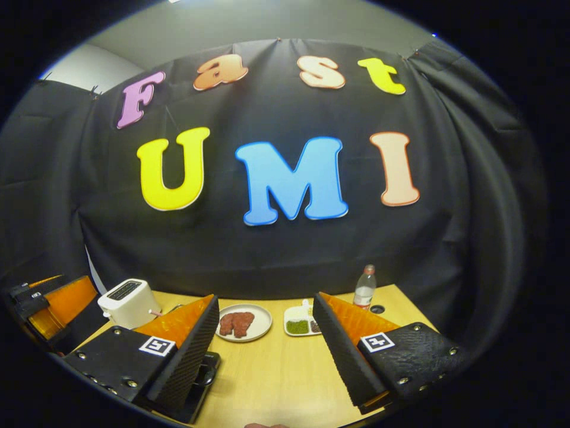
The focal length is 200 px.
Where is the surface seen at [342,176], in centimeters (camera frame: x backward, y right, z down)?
(-60.4, 19.5, -14.2)

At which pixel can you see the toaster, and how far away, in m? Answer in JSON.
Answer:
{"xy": [127, 302], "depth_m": 0.361}

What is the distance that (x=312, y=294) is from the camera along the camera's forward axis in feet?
2.203

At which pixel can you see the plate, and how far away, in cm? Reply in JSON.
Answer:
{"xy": [260, 323], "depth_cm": 52.7}

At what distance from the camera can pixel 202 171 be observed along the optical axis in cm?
59.7

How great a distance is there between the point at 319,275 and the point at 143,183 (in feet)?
2.613

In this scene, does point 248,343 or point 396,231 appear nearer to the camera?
point 248,343

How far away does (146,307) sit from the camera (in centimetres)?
43.6

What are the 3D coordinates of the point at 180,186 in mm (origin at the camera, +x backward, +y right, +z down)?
(-605, -374, -114)

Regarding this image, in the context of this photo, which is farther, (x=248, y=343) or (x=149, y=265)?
(x=149, y=265)

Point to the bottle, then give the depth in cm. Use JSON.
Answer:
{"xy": [364, 288], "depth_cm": 48.9}

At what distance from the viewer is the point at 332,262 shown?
2.126 feet

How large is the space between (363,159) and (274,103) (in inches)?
14.94

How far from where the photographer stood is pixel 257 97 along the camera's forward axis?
0.568 meters

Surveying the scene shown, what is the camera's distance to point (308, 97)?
1.865ft

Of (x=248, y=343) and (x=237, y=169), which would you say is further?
(x=237, y=169)

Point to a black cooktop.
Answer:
(205, 374)

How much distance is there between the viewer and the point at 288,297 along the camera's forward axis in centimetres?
67.4

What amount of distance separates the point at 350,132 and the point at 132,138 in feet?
2.900

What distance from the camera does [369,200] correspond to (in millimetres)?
611

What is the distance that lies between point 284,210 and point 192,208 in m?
0.325
